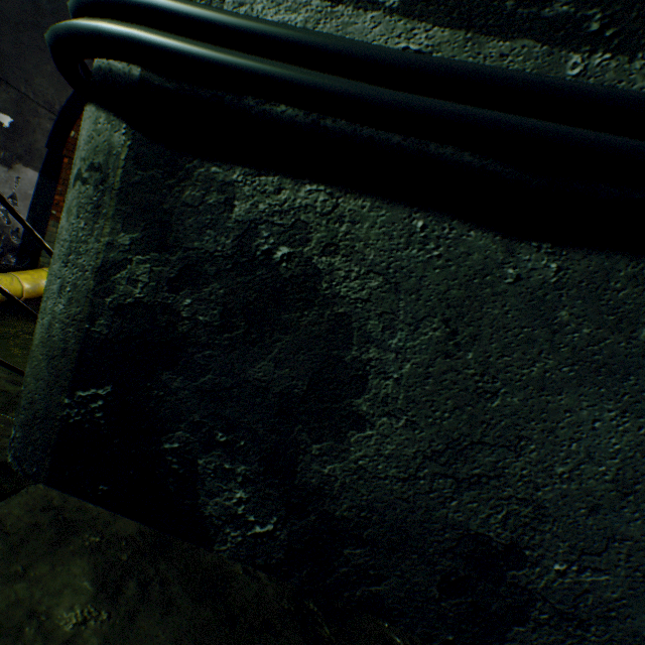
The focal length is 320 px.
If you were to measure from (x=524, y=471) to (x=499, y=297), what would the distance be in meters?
0.37

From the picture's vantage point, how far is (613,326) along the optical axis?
636 millimetres

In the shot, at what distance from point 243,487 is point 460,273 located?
27.4 inches

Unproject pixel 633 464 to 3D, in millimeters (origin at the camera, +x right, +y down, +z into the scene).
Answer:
(608, 277, 631)

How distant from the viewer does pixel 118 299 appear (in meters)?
0.78

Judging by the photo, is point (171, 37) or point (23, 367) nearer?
point (171, 37)

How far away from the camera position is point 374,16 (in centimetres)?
68

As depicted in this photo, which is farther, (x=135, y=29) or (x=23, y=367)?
(x=23, y=367)

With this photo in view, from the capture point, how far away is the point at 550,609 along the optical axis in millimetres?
665

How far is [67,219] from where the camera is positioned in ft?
2.65

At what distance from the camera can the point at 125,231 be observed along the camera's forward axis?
771 millimetres

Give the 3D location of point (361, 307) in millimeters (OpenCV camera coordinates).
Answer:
(86, -33, 717)

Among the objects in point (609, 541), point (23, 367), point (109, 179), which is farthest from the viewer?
point (23, 367)

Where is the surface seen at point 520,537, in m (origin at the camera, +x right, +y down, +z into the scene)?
(0.42, 0.45, 0.68)

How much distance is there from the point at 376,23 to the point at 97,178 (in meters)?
0.72

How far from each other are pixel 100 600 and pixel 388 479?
60 centimetres

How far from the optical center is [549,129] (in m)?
0.57

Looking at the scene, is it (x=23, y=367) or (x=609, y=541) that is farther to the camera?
(x=23, y=367)

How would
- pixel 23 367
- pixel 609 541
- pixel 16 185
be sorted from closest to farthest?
pixel 609 541 < pixel 23 367 < pixel 16 185

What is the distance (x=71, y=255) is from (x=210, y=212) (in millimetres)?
375

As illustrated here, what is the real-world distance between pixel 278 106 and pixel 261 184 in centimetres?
17

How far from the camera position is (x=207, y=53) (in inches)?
24.9

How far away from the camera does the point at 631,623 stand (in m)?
0.63
